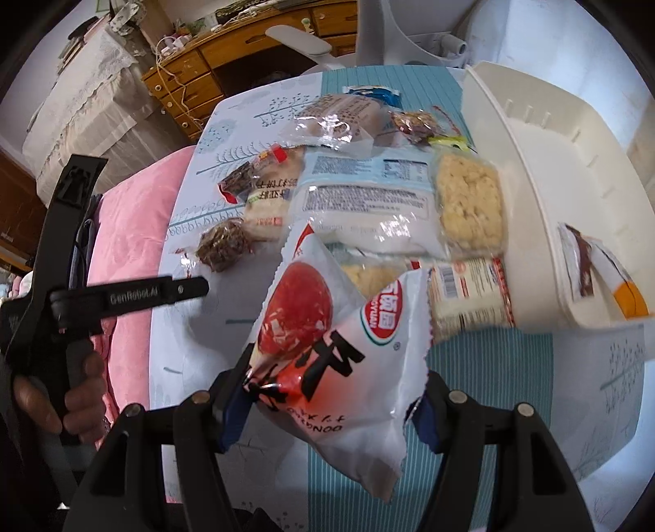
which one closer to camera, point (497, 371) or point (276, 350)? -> Point (276, 350)
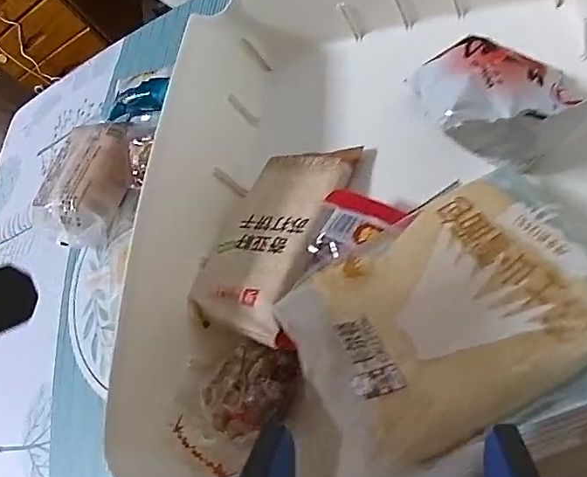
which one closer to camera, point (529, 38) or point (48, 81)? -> Point (529, 38)
